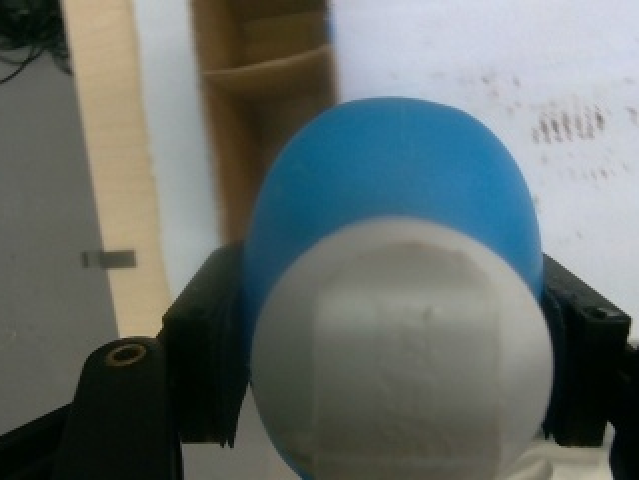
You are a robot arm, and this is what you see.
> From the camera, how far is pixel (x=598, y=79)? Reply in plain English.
From where the picture was taken, pixel (x=598, y=79) is about 17.2 in away.
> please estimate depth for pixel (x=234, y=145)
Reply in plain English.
In camera coordinates, pixel (x=234, y=145) has a depth of 14.6 in.
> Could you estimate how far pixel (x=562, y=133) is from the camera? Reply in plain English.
Along the camera's viewing axis, pixel (x=562, y=133) is 17.6 in out.
